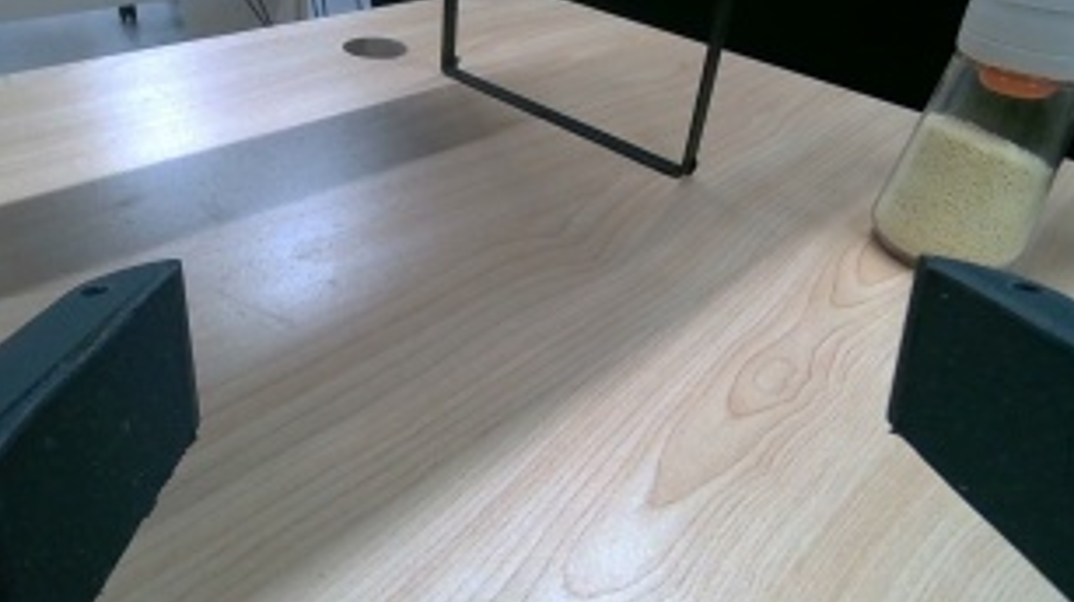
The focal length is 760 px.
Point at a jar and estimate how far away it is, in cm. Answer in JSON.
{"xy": [1009, 120], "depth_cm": 30.9}
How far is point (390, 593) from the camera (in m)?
0.19
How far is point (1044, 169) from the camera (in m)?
0.32
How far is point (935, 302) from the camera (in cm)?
9.0
